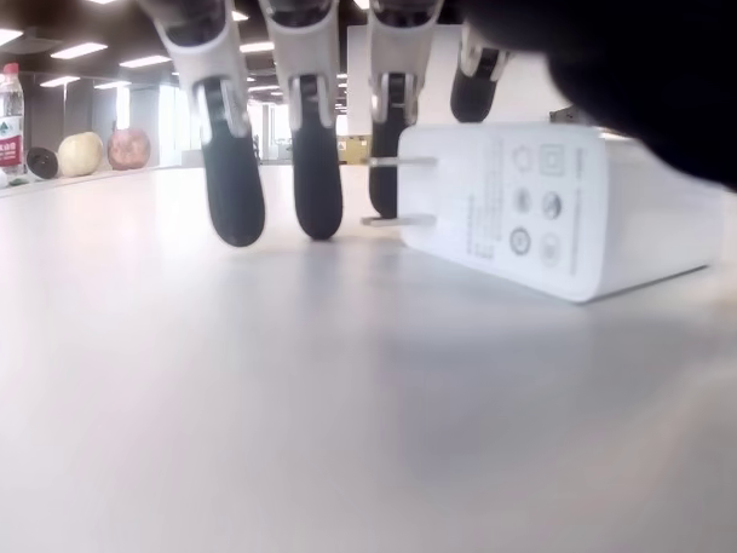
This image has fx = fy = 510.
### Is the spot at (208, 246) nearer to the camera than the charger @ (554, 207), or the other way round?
The charger @ (554, 207).

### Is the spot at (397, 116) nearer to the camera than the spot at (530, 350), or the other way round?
The spot at (530, 350).

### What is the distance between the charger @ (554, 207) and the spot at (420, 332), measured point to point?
It comes to 3.1 cm.

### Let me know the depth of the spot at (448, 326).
Looks like 7.1 cm.

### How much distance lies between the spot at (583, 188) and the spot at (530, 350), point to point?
Around 2.8 cm, point to point.

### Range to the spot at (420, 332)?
The spot at (420, 332) sits about 6.9 cm away.

